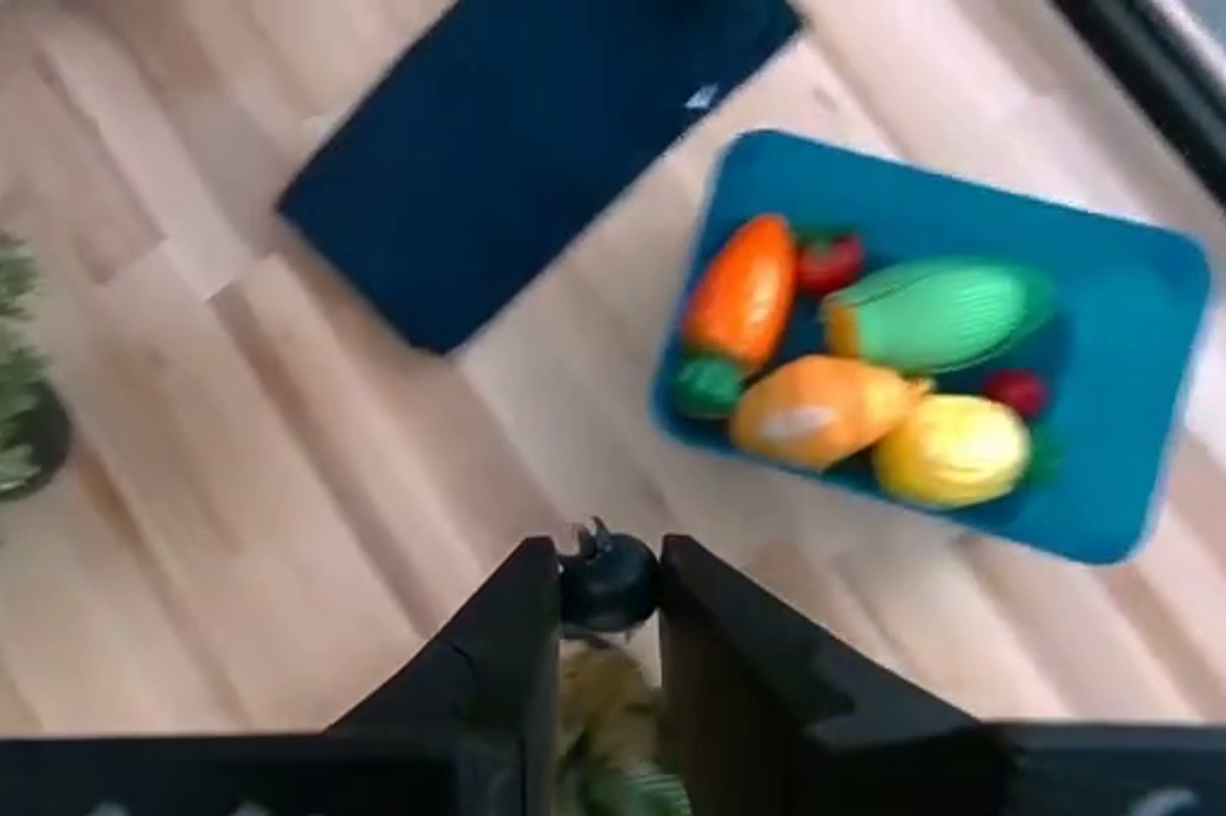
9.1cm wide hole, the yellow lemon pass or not Yes.
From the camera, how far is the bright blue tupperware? 32.7cm.
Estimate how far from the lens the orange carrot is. 33.1cm.
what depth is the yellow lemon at 30.5cm.
